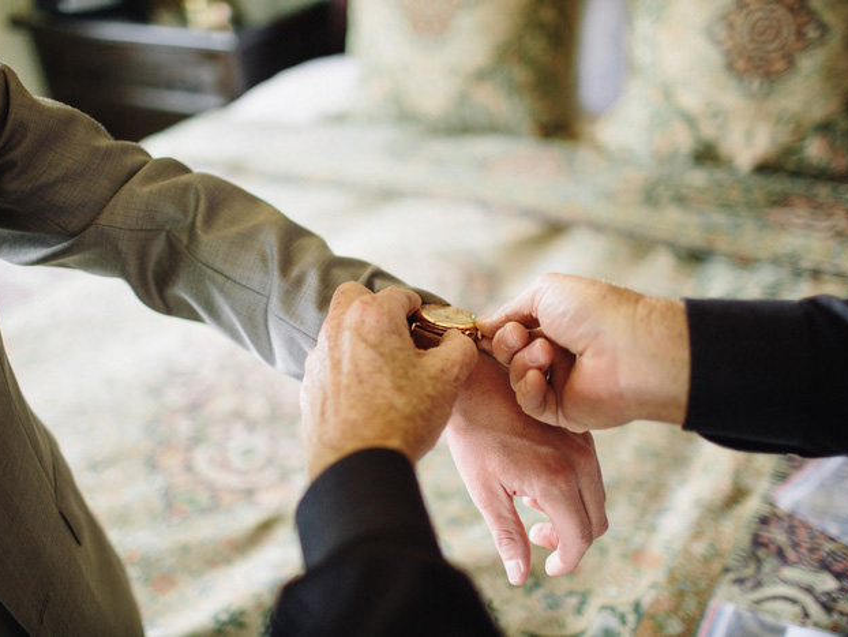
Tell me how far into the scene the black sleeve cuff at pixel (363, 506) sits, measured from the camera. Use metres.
Somewhere near 0.591 m.
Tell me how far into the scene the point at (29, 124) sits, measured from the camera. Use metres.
Somewhere near 0.765 m.
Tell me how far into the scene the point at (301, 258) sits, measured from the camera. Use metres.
Somewhere near 0.848 m.
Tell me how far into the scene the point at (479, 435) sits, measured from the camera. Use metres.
Somewhere near 0.830 m.
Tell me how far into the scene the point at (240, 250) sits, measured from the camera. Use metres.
Somewhere near 0.834 m.
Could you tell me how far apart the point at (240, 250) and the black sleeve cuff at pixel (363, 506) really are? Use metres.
Best guess: 0.349 m.
